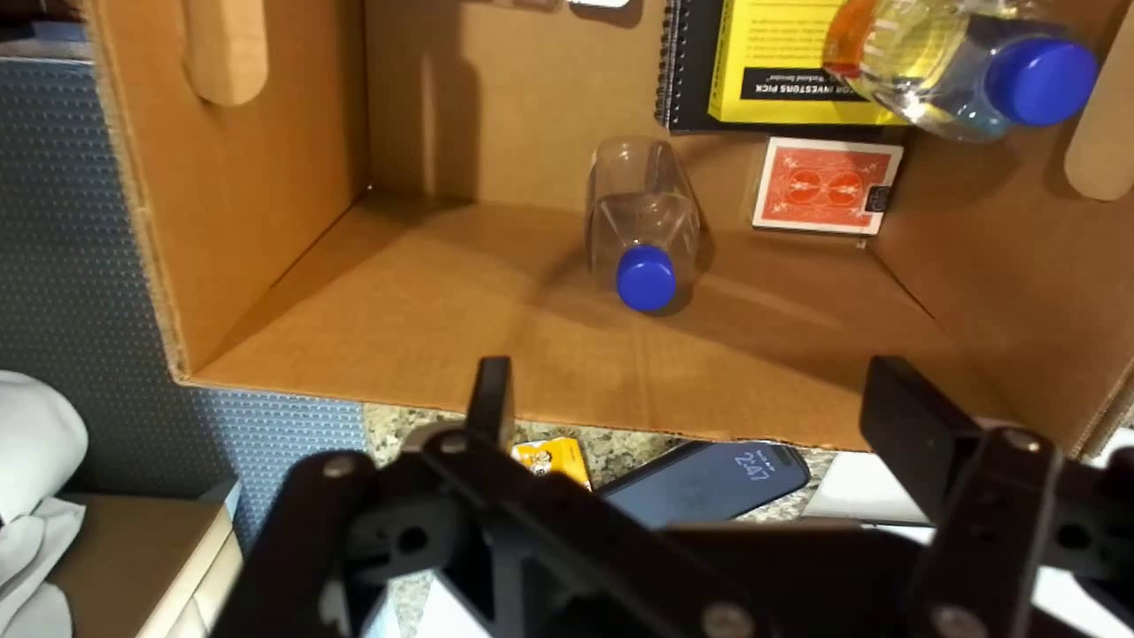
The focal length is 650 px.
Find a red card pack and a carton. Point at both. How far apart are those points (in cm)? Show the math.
Red card pack: at (828, 178), depth ≈ 44.6 cm
Carton: at (356, 206), depth ≈ 44.6 cm
Difference across the image ≈ 32.4 cm
Depth difference = 44.6 - 44.6 = 0.0 cm
Distance = √(difference across the image² + depth difference²) = √(32.4² + 0.0²) = 32.4 cm
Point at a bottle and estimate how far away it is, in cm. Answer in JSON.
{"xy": [643, 215], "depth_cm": 35.9}
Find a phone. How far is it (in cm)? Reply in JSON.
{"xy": [706, 481], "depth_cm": 46.6}
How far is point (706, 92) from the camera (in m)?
0.42
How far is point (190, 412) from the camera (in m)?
1.74
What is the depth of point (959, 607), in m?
0.07
